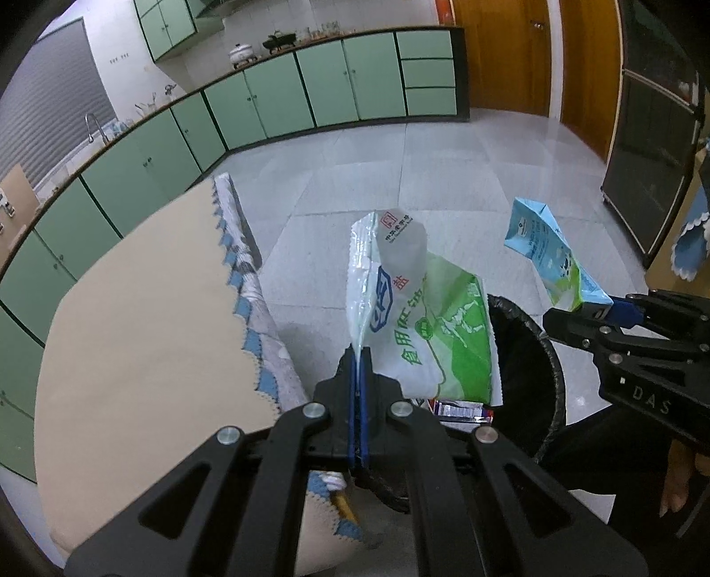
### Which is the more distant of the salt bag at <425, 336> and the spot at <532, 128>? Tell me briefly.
I think the spot at <532, 128>.

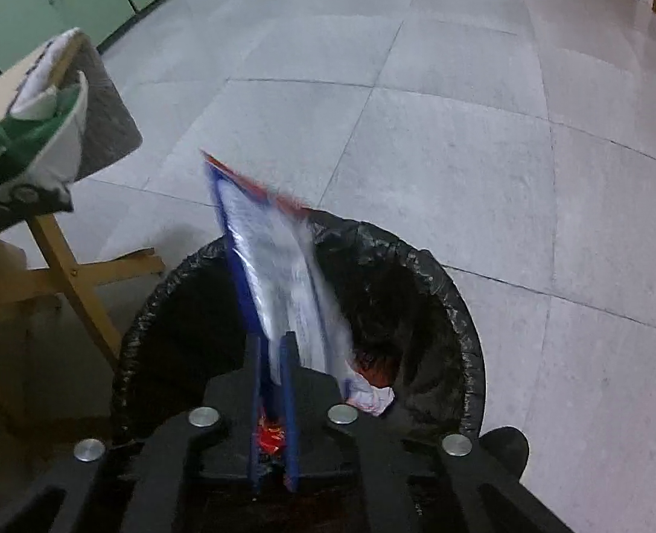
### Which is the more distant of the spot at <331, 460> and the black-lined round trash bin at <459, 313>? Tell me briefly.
I think the black-lined round trash bin at <459, 313>.

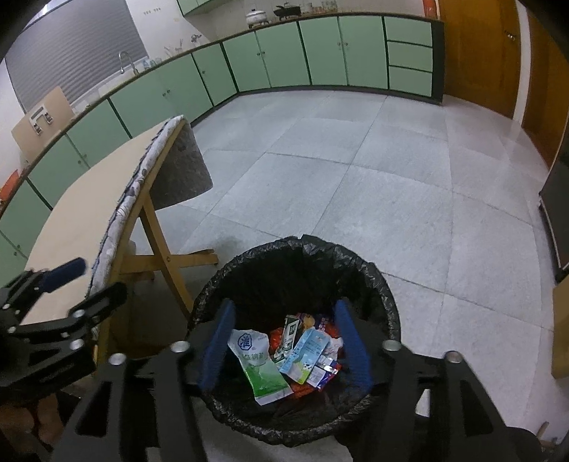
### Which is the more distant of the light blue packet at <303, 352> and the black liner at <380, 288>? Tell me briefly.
I think the light blue packet.

